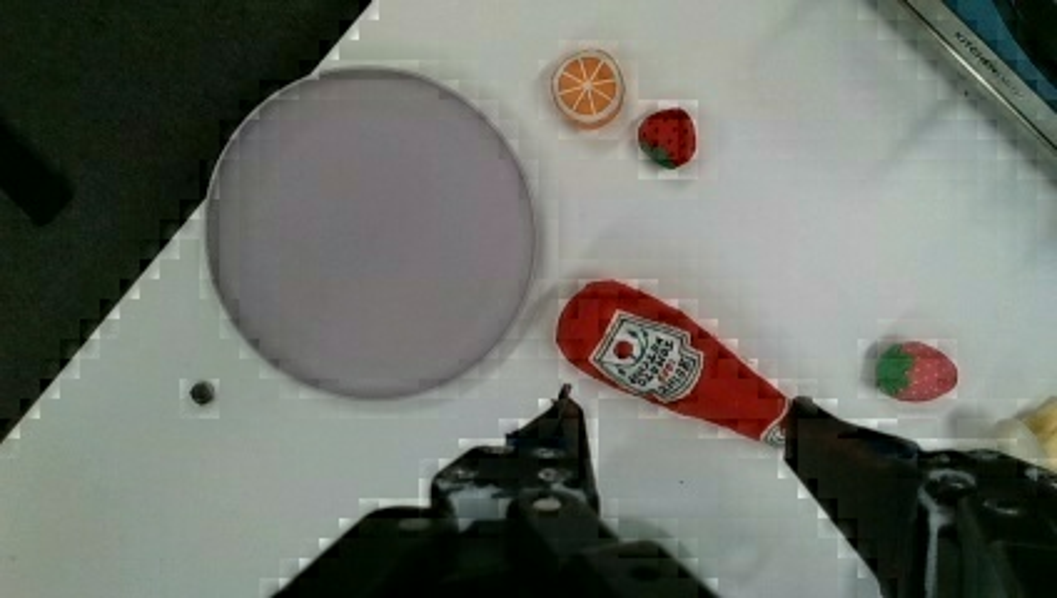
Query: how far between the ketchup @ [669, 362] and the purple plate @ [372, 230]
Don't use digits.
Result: Twenty-four centimetres
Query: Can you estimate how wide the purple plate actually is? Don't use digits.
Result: Twenty-three centimetres
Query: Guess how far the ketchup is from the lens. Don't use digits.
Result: Fifty-four centimetres
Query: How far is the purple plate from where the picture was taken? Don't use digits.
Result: Fifty-six centimetres
